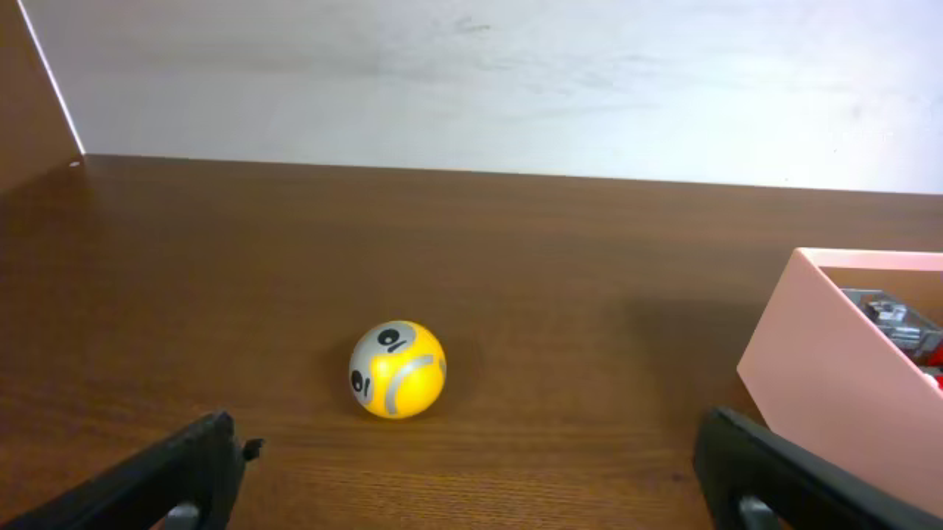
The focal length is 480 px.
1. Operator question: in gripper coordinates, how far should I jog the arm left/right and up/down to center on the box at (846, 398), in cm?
right 18.7, then down 9.2
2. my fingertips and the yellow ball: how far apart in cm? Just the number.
17.9
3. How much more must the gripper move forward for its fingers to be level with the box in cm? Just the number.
11.4
